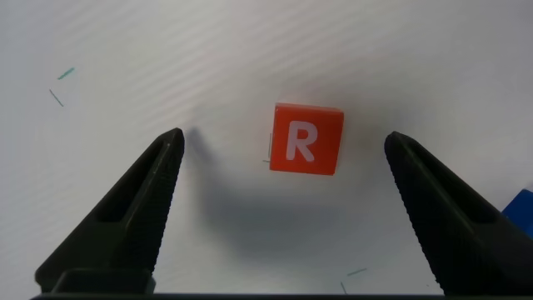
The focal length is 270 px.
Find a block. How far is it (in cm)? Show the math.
Pixel: (308, 125)
Edge pixels: (303, 173), (310, 105)
Size in the image = √((310 - 303)² + (173 - 105)²) = 68 px
Real size ≈ 3.0 cm
Distance = focal length × real size / size in the image = 270 × 3.0 / 68 = 11.9 cm
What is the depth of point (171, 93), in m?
0.128
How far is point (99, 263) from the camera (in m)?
0.063
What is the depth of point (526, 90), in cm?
12.2
